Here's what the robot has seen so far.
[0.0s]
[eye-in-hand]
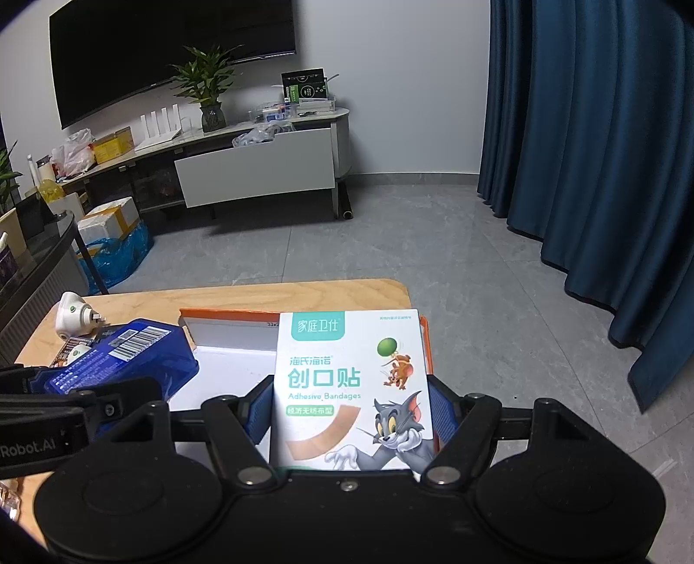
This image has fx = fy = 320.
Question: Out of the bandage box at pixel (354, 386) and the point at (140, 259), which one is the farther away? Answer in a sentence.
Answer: Depth comparison of the bandage box at pixel (354, 386) and the point at (140, 259): the farther is the point at (140, 259).

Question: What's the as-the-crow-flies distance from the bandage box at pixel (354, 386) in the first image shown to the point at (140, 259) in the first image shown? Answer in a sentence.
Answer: Measured point to point, the bandage box at pixel (354, 386) in the first image shown and the point at (140, 259) in the first image shown are 144.9 cm apart.

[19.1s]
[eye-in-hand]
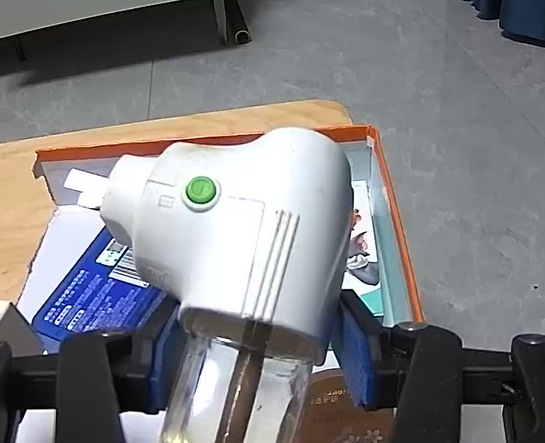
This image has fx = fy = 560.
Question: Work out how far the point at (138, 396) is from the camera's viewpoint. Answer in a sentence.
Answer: The distance from the camera to the point at (138, 396) is 9.0 cm.

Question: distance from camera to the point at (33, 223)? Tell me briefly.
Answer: The depth of the point at (33, 223) is 38.2 cm.

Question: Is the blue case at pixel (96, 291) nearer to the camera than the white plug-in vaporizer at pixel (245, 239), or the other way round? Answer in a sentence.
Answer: Of the white plug-in vaporizer at pixel (245, 239) and the blue case at pixel (96, 291), the lower depth value goes to the white plug-in vaporizer.

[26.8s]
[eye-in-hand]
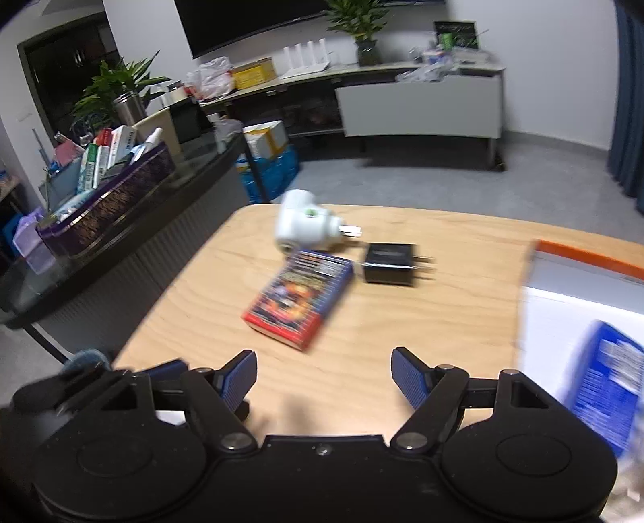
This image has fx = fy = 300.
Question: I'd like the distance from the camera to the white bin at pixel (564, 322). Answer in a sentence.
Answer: The white bin at pixel (564, 322) sits 18.1 cm from the camera.

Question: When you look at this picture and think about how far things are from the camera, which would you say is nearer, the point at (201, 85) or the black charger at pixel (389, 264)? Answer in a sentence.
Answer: Comparing the point at (201, 85) with the black charger at pixel (389, 264), the nearer to the camera is the black charger at pixel (389, 264).

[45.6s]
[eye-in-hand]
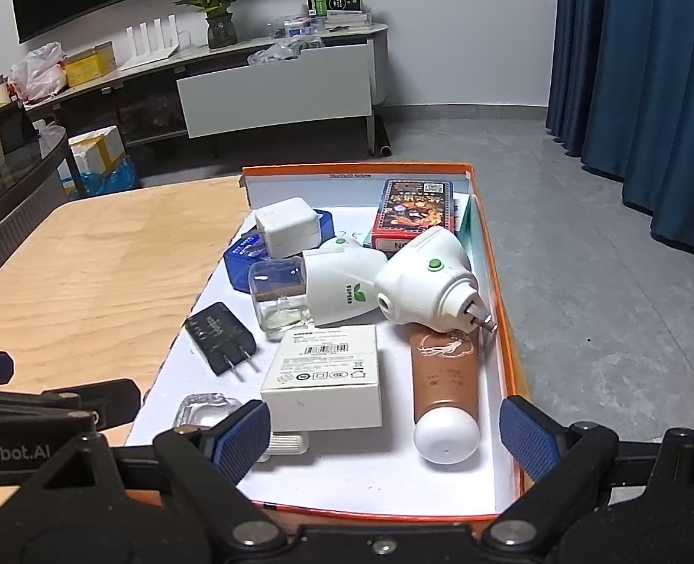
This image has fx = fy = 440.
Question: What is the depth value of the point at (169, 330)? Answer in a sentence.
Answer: Along the camera's viewing axis, the point at (169, 330) is 33.1 cm out.

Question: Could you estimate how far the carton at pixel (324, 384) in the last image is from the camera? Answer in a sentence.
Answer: From the lens, the carton at pixel (324, 384) in the last image is about 21.0 cm away.

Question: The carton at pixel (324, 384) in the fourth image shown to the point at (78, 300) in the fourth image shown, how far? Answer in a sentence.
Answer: Taking depth into account, the carton at pixel (324, 384) in the fourth image shown and the point at (78, 300) in the fourth image shown are 30.9 cm apart.

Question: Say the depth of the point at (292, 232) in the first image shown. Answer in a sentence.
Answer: The z-distance from the camera to the point at (292, 232) in the first image shown is 130.7 cm.

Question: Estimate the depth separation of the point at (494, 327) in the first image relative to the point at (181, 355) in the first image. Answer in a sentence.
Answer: Depth-wise, the point at (494, 327) in the first image exceeds the point at (181, 355) in the first image by 68.0 cm.

